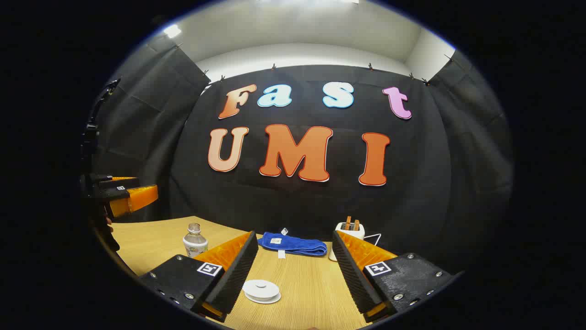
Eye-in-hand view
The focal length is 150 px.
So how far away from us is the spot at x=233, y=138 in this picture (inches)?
32.2in
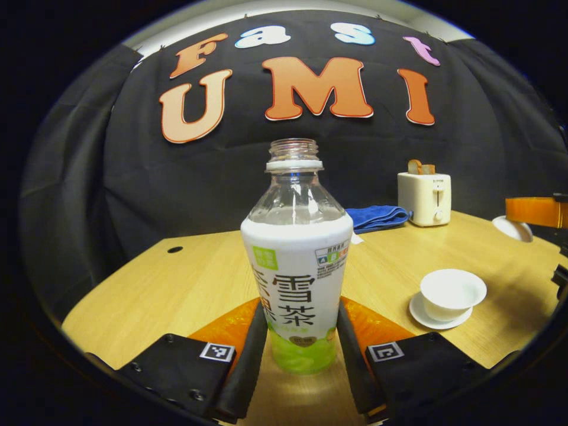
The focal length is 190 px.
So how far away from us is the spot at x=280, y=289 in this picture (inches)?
3.4in
